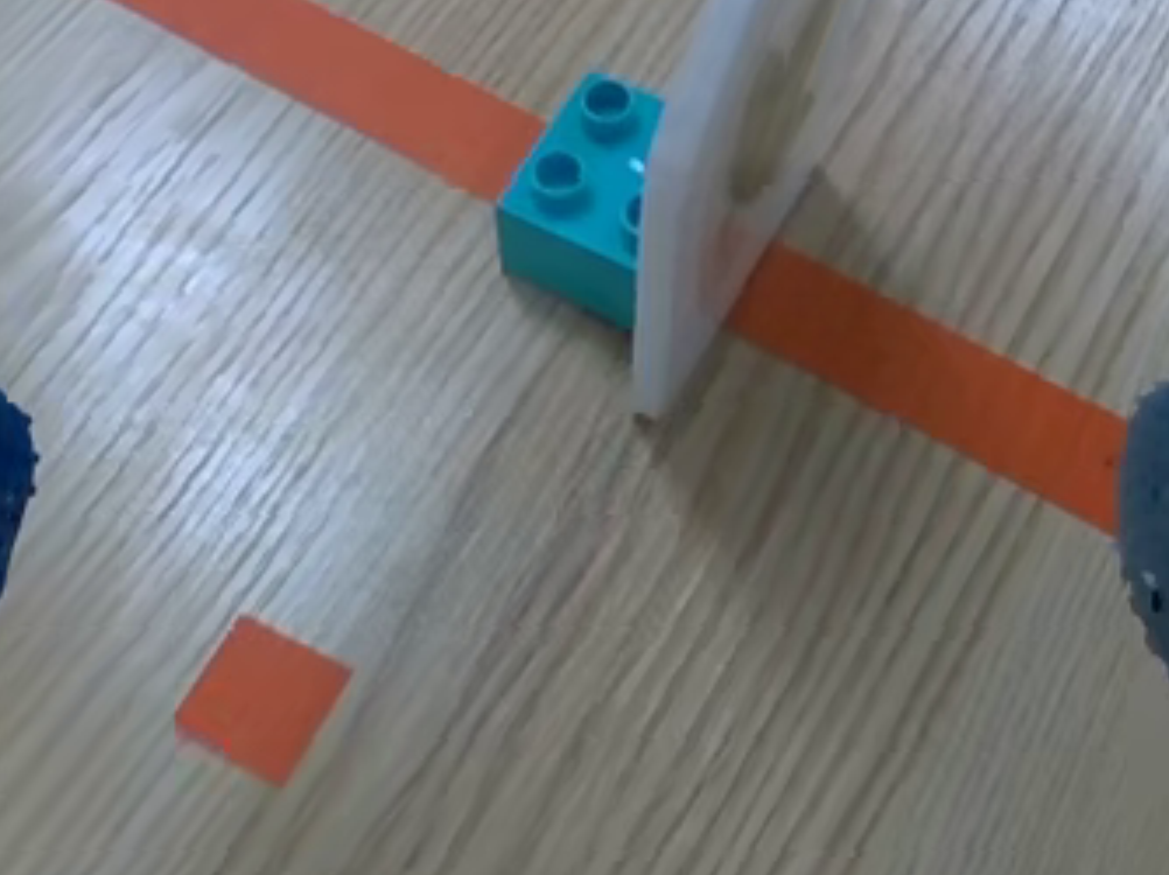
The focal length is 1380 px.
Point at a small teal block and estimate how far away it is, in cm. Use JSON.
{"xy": [568, 215], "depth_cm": 21.3}
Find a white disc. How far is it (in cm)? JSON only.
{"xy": [740, 145], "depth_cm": 18.1}
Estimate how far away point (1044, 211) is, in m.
0.234
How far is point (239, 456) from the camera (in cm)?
22.0
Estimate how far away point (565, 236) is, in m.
0.212
